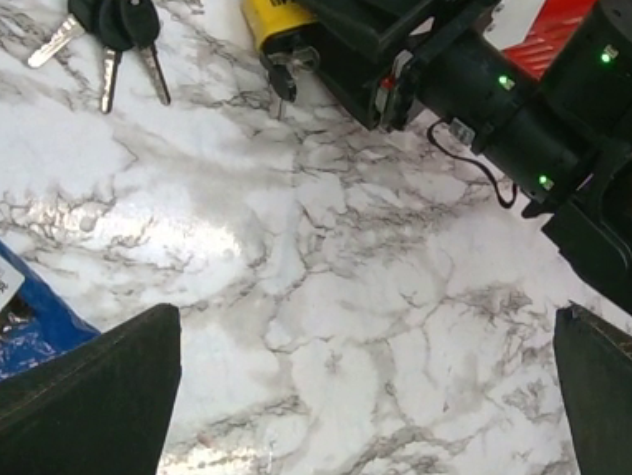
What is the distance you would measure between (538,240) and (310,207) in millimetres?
284

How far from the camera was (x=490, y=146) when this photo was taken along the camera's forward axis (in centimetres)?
38.7

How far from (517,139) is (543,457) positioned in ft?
1.264

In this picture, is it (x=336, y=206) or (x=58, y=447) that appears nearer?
(x=58, y=447)

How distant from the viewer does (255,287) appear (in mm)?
425

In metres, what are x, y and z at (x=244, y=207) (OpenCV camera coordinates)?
(-0.045, -0.019, 0.422)

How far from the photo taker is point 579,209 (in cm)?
34.6

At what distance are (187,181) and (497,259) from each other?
1.018 ft

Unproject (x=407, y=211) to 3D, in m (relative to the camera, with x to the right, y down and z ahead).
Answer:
(0.074, -0.021, 0.514)

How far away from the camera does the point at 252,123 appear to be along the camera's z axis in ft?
1.409

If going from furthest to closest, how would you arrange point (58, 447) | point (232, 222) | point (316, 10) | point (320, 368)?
1. point (320, 368)
2. point (232, 222)
3. point (316, 10)
4. point (58, 447)

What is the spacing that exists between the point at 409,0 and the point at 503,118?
91mm

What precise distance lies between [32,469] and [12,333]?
0.728 ft

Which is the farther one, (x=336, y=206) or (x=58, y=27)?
(x=336, y=206)

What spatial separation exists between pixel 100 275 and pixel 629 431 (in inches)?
12.45

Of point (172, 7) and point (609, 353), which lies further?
point (172, 7)

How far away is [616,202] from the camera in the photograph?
34.5 centimetres

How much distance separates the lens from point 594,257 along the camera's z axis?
0.348m

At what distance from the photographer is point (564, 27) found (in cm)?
51.0

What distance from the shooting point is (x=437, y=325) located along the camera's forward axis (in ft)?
1.743

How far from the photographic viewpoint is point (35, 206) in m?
0.348

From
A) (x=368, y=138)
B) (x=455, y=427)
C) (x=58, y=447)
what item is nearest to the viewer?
(x=58, y=447)

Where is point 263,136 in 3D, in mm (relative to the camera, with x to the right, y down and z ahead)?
(-33, -66, 434)
